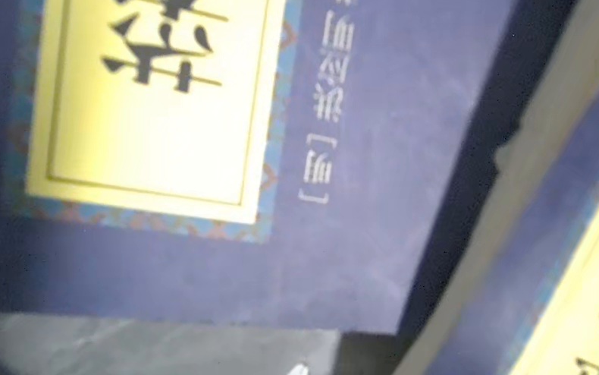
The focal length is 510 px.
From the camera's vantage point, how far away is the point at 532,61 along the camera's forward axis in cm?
7.9

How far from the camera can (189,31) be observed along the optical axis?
72 mm

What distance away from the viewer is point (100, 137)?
7.0 cm

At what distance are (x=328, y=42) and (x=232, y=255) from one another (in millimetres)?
32

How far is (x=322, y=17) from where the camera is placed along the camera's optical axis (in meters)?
0.075

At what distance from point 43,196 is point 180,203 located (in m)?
0.017

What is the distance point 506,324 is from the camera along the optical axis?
0.259 feet

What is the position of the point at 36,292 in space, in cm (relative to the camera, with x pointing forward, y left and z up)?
(6.8, 3.4, -1.3)

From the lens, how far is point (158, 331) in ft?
0.303

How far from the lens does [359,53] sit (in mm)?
76

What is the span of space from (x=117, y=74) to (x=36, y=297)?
2.9 centimetres

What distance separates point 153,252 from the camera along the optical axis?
0.235 ft

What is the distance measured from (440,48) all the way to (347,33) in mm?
15

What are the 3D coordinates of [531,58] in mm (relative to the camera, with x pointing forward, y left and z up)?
(79, -37, 19)

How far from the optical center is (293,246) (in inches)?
3.01

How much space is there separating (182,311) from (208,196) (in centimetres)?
1.6

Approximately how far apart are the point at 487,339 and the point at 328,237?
0.031 meters

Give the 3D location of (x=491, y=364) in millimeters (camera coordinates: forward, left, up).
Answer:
(79, -32, -27)
